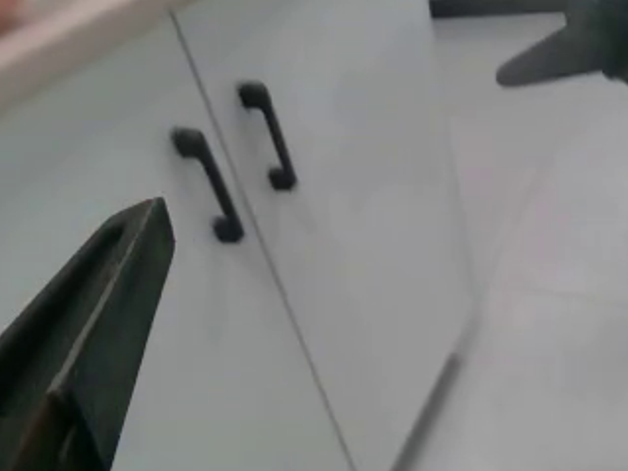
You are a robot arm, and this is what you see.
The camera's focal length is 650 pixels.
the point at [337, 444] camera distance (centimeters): 74.5
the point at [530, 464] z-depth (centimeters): 95.5
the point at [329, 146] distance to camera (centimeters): 67.2
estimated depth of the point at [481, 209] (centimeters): 151.9
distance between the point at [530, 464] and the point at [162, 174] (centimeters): 75.5
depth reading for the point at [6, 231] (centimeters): 38.8
